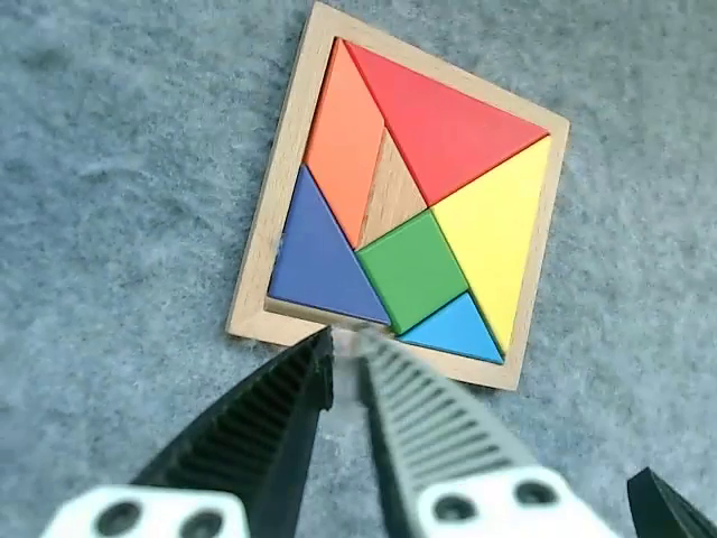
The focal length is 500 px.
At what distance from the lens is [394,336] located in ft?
0.618

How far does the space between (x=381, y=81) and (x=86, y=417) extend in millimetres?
151

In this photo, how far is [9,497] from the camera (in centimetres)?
15.0

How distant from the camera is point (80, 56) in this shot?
0.526ft

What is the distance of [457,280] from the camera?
0.647 ft

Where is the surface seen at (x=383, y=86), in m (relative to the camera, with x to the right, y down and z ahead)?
(0.009, -0.068, 0.188)

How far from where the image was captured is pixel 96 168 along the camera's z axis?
0.529 ft

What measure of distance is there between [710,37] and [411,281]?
0.230m

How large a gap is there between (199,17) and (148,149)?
0.050 meters

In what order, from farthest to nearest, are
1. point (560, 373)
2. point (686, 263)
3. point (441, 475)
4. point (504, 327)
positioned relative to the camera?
point (686, 263), point (560, 373), point (504, 327), point (441, 475)

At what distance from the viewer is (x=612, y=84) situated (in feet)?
0.799

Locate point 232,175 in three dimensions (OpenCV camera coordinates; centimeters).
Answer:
(-4.4, -3.3, 17.7)

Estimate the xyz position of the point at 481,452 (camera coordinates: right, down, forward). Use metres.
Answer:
(0.020, 0.030, 0.084)

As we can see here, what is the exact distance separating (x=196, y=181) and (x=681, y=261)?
0.236 m

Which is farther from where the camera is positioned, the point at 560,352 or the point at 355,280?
the point at 560,352

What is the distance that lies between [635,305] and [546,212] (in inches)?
2.90

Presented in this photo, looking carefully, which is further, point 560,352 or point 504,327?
point 560,352

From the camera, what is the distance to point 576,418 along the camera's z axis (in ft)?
0.751

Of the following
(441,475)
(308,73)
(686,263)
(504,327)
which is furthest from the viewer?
(686,263)

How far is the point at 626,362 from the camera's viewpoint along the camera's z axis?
24.1 cm

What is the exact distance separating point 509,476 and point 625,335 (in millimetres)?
194

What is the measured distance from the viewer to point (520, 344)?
0.209m

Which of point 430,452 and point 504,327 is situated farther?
point 504,327
